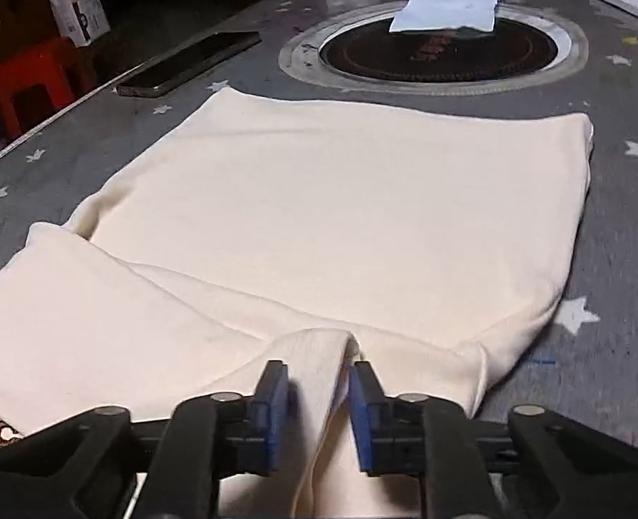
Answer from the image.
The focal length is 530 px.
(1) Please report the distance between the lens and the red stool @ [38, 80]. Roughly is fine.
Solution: 69 inches
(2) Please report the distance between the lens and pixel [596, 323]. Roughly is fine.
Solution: 8 inches
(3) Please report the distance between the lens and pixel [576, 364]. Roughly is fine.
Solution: 7 inches
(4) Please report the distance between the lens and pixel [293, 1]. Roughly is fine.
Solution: 28 inches
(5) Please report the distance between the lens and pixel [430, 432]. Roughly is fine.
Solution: 3 inches
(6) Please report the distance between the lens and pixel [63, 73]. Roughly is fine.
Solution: 69 inches
